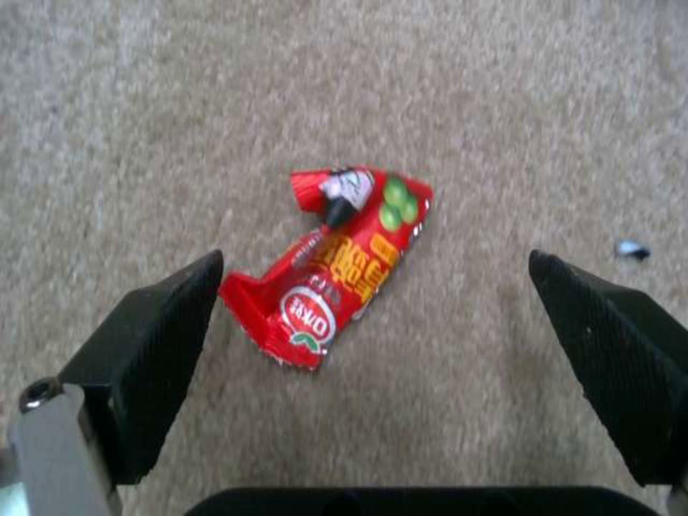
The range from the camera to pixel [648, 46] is 176 mm.
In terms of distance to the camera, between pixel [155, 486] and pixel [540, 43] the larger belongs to pixel [540, 43].
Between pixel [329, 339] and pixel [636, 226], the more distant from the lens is pixel [636, 226].
